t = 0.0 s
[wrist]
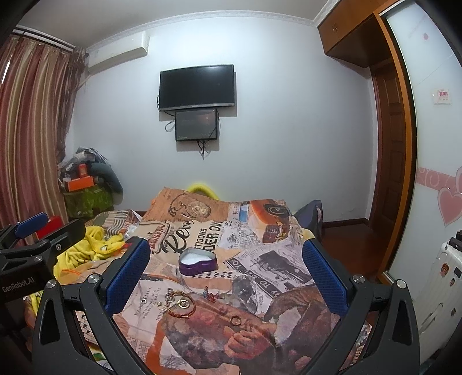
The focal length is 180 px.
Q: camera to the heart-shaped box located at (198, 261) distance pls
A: 41.8 cm
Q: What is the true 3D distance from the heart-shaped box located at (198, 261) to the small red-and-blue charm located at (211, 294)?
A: 10.5 cm
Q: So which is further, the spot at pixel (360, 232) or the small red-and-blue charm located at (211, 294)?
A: The spot at pixel (360, 232)
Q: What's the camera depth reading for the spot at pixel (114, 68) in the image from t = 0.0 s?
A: 143.5 cm
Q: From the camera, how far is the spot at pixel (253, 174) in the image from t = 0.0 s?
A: 170.9 cm
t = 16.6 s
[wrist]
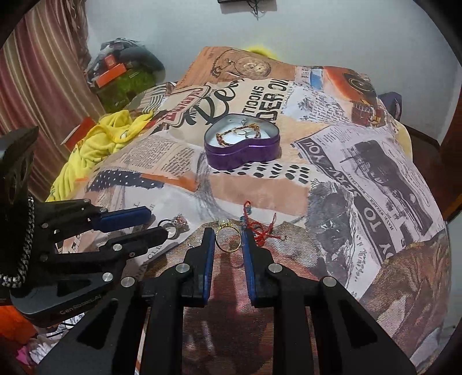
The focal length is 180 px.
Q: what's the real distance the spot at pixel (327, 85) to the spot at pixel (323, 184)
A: 53.0 cm
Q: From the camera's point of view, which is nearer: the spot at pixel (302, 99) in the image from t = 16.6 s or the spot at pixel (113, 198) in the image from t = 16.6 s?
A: The spot at pixel (113, 198) in the image from t = 16.6 s
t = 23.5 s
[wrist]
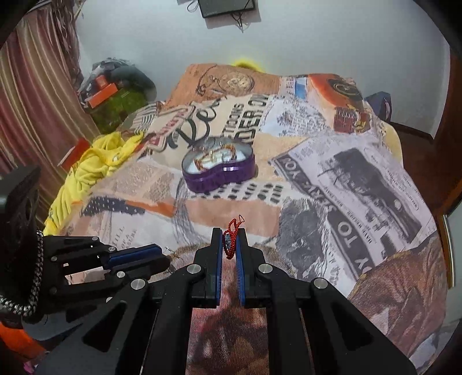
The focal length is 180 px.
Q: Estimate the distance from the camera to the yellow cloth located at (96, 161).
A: 51.4 cm
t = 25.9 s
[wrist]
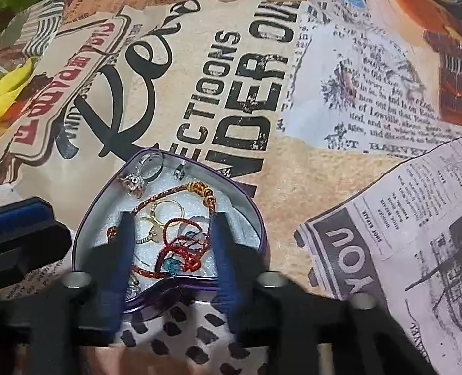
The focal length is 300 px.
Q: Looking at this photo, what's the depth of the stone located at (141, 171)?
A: 18.2 cm
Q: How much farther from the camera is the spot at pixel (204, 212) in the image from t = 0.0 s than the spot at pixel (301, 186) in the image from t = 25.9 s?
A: 69.6 cm
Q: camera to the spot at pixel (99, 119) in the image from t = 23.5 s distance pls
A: 132.2 cm
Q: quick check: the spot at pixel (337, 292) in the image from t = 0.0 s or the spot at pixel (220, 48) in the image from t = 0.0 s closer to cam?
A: The spot at pixel (337, 292) in the image from t = 0.0 s
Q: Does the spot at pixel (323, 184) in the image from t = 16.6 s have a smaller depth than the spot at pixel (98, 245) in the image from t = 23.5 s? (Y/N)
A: N
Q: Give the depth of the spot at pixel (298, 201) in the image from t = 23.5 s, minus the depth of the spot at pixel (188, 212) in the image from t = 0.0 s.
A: -66.8 cm
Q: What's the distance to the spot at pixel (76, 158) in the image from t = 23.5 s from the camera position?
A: 85.6 cm
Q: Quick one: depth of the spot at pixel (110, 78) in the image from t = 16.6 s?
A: 104.0 cm
